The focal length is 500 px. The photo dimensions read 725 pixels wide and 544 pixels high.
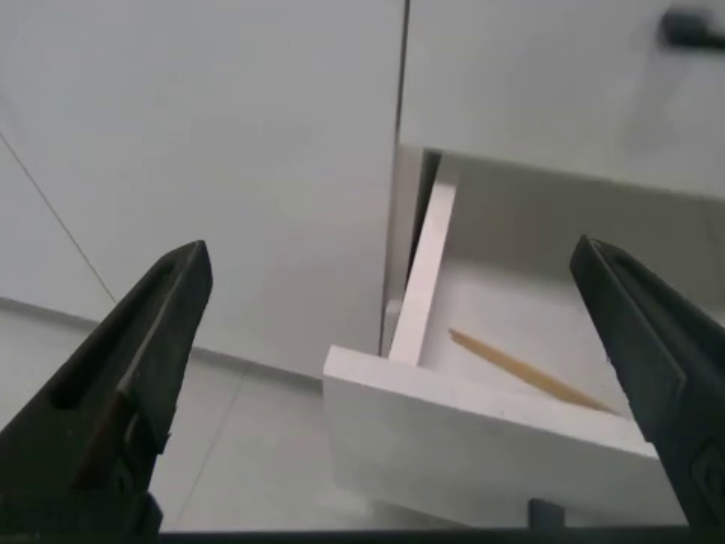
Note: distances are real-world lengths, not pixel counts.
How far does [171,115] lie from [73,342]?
0.554 meters

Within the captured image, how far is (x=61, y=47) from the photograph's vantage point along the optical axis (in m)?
0.334

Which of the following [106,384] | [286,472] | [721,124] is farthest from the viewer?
[286,472]

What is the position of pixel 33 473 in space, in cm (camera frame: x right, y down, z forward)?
(-4.5, 2.8, 6.5)

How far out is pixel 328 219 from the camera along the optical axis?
407 mm

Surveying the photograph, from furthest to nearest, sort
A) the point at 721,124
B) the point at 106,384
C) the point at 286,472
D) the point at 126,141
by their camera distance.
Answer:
the point at 286,472 → the point at 126,141 → the point at 721,124 → the point at 106,384

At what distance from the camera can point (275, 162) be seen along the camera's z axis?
0.373 meters

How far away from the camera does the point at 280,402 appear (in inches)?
26.58

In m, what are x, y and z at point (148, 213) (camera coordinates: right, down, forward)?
(-0.199, -0.054, 0.453)

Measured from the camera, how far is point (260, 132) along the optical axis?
354 mm

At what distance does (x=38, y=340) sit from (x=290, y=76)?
2.249ft

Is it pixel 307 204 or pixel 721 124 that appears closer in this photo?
pixel 721 124

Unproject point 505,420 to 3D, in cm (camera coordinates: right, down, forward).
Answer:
(6.8, 7.1, 23.3)

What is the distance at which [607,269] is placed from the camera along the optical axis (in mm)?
111

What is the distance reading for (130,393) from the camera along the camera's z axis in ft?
0.264

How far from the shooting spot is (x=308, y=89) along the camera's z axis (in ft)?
1.044

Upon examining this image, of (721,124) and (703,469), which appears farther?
(721,124)

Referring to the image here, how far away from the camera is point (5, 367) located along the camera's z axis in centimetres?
73.2

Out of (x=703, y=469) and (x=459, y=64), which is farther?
(x=459, y=64)

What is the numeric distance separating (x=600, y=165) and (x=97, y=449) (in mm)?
321

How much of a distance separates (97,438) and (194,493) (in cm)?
61.8

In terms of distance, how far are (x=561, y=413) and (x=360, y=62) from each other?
225 mm

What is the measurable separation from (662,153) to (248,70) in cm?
26.2
